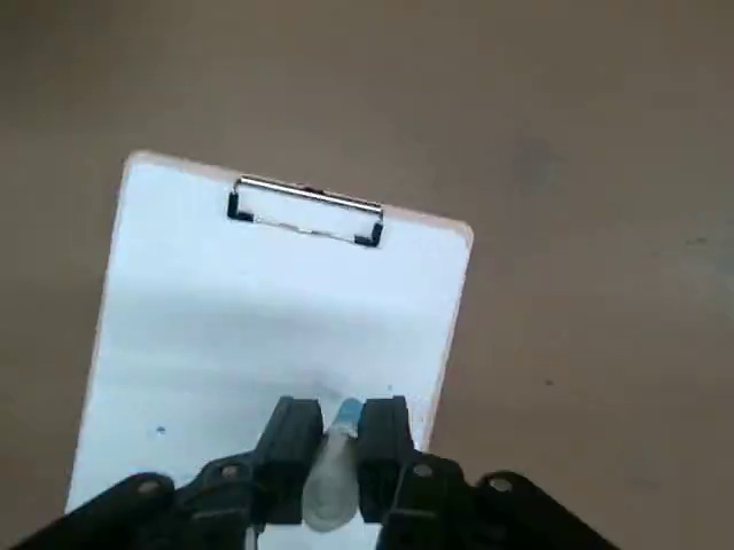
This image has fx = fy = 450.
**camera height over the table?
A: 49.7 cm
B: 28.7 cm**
B

